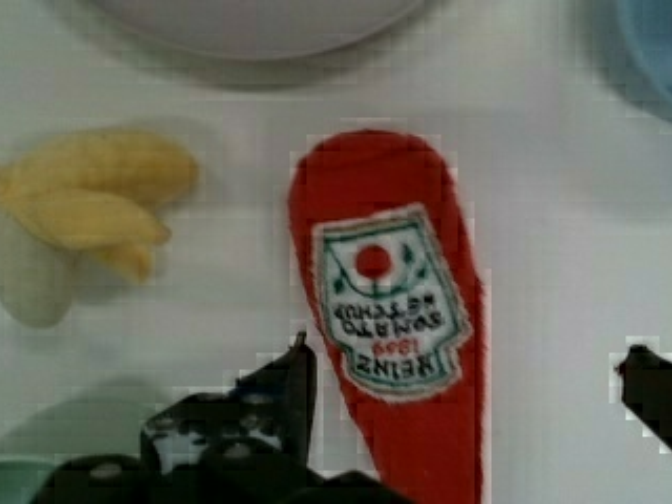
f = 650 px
**Question:** Compute the norm of the vector from point [177, 183] to point [164, 135]. In meters, please. Reply in plain English.
**Answer:** About 0.023 m apart.

**Question:** Compute the norm of the vector from point [563, 133] to point [643, 269]. In meters, please. Reply in plain English.
**Answer:** About 0.067 m apart.

**Question:** Compute the norm of the vector from point [668, 334] to point [295, 36]. In meters, please. Reply in plain English.
**Answer:** About 0.205 m apart.

**Question:** What's the z-distance of point [643, 269] from the camera (meters)? Reply in plain English.
**Answer:** The camera is 0.276 m from point [643, 269].

